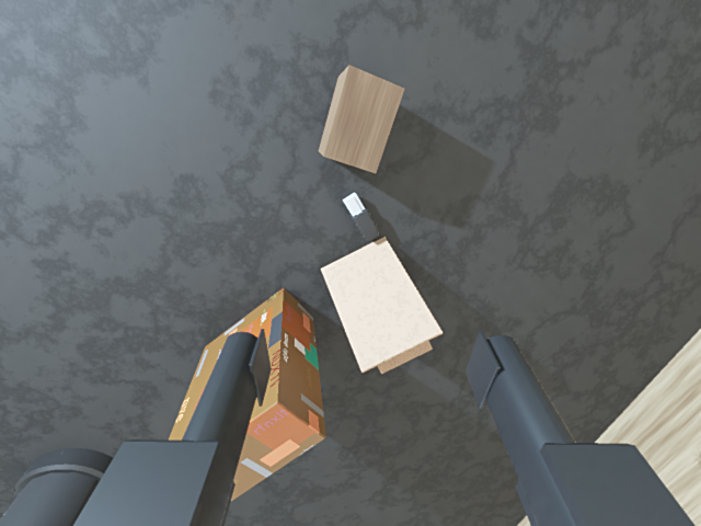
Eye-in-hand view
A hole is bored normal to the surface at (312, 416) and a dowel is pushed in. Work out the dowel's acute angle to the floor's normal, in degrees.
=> 90 deg
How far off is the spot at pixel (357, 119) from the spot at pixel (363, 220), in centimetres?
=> 8.4 centimeters
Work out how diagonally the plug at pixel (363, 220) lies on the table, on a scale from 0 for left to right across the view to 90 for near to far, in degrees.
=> 59 deg
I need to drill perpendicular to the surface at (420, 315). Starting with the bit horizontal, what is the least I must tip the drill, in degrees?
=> 29 deg
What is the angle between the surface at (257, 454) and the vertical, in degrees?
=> 90 deg
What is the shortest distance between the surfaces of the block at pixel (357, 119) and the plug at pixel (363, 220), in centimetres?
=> 2.2 centimeters
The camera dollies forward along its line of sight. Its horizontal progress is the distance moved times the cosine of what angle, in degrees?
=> 64 deg
